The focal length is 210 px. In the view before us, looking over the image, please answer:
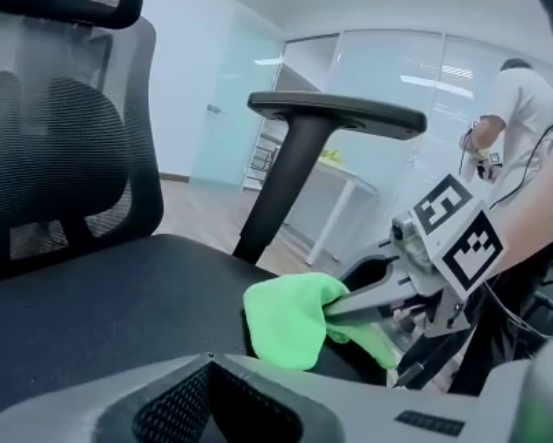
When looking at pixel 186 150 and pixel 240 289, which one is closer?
pixel 240 289

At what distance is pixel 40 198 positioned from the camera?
0.182 metres

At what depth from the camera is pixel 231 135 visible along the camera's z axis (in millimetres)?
2337

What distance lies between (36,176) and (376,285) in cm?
44.9

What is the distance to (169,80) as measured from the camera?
1.688m

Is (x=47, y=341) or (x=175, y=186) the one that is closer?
(x=47, y=341)

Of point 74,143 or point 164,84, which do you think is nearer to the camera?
point 74,143

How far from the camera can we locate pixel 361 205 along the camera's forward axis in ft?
5.714

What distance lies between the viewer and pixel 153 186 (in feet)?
1.200

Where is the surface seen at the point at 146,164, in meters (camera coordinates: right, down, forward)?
(-0.233, -0.118, 0.341)

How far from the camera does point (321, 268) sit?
5.381 feet

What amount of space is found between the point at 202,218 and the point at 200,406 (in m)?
1.577

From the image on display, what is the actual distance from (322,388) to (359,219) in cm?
180.1

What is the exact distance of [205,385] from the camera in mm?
76

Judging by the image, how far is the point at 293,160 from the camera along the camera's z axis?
1.119 ft

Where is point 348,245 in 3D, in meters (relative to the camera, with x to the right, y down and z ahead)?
(0.607, 0.188, 1.802)

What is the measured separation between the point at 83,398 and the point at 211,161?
8.171 ft

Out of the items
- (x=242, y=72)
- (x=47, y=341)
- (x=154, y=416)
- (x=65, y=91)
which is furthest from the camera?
(x=242, y=72)

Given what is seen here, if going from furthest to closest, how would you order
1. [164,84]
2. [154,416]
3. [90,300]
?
1. [164,84]
2. [90,300]
3. [154,416]

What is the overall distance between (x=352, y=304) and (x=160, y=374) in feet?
0.636

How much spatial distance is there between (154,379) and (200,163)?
2428mm

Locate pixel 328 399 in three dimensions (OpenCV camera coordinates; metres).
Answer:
(0.024, 0.063, 0.063)

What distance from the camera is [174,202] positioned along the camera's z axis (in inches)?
63.42
